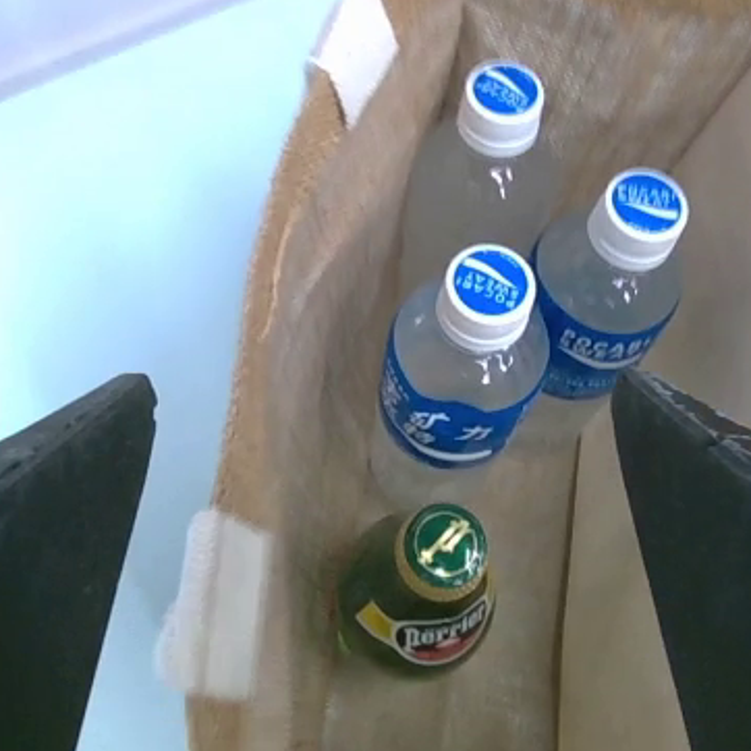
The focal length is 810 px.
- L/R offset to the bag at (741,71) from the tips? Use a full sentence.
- Relative to the jaws, the side-to-side position of the bag at (741,71) is 14.2 cm to the right.
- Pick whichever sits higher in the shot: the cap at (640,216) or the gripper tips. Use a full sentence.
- In the shot, the cap at (640,216) appears higher than the gripper tips.
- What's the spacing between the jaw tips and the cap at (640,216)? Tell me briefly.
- The cap at (640,216) lies roughly 16.1 cm from the fingertips.
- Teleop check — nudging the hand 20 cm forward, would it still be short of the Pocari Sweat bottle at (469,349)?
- No.
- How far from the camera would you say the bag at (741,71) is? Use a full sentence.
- The camera sees the bag at (741,71) at a depth of 32.1 cm.
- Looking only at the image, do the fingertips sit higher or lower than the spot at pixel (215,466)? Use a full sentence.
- In the image, the fingertips appear higher than the spot at pixel (215,466).
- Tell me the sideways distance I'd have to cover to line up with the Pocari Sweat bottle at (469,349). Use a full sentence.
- To line the gripper up with the Pocari Sweat bottle at (469,349), it needs to move 2.9 cm to the right.
